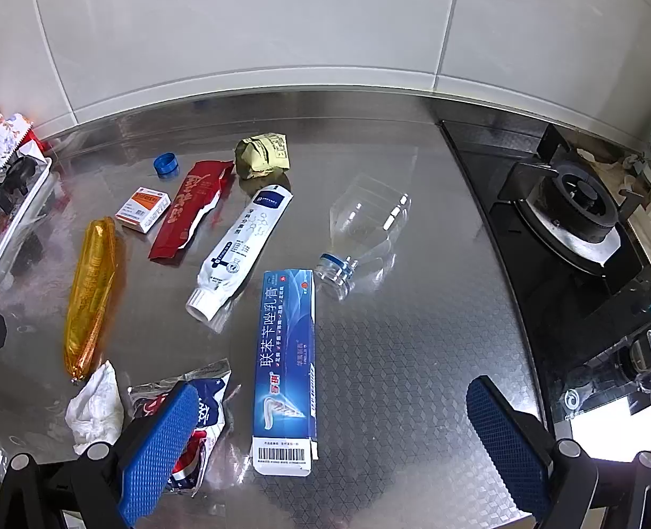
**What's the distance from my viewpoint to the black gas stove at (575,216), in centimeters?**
~29.4 cm

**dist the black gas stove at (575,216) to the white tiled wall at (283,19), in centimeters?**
~42.4 cm

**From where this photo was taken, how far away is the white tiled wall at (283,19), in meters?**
~0.327 m

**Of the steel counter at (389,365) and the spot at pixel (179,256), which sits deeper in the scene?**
the spot at pixel (179,256)

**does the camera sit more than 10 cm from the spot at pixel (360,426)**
yes

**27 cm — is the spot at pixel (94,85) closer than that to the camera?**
no

